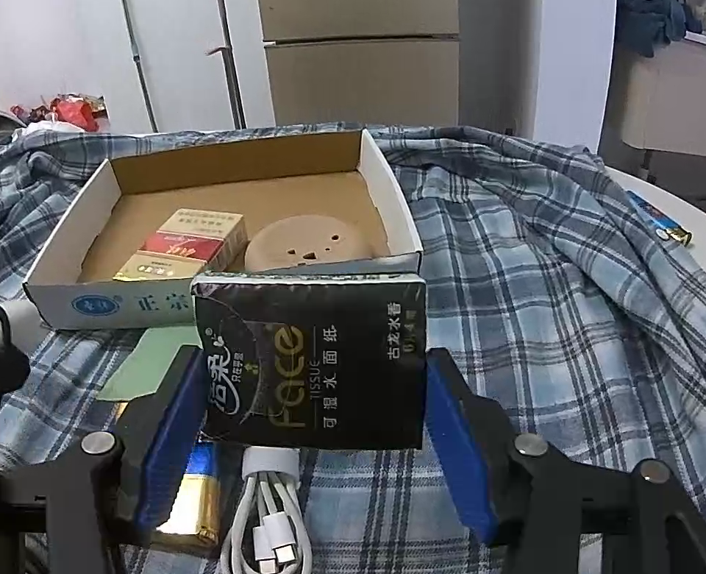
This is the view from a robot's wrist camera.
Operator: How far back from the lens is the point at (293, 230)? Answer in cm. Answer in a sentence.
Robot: The distance between the lens and the point at (293, 230) is 30.2 cm.
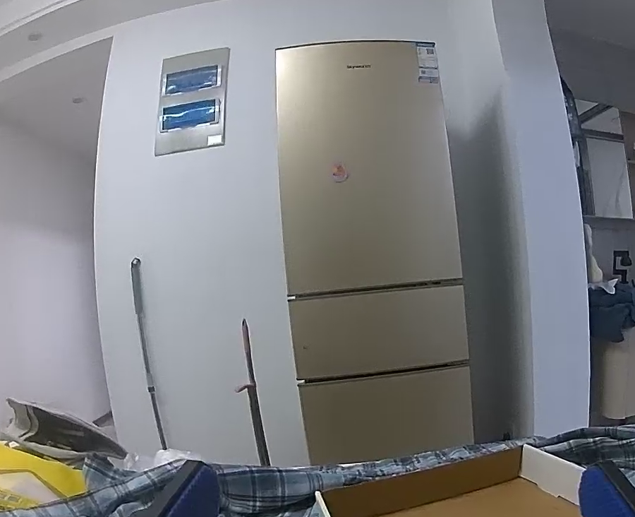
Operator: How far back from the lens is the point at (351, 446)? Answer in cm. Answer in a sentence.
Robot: The distance between the lens and the point at (351, 446) is 120.6 cm.
